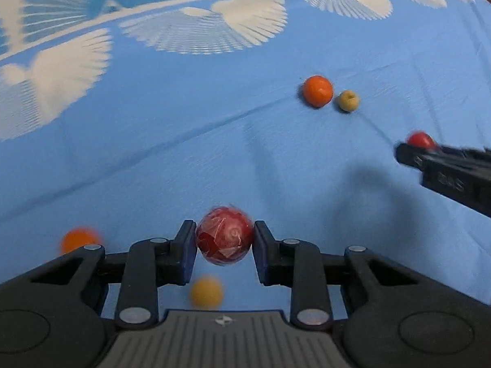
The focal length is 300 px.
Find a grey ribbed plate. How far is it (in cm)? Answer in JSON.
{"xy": [199, 360], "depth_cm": 4.7}
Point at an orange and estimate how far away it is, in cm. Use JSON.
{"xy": [317, 89], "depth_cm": 33.2}
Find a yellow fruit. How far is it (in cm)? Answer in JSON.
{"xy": [206, 292], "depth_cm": 20.8}
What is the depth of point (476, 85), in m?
0.395
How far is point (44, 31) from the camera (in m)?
0.368
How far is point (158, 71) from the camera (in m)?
0.371
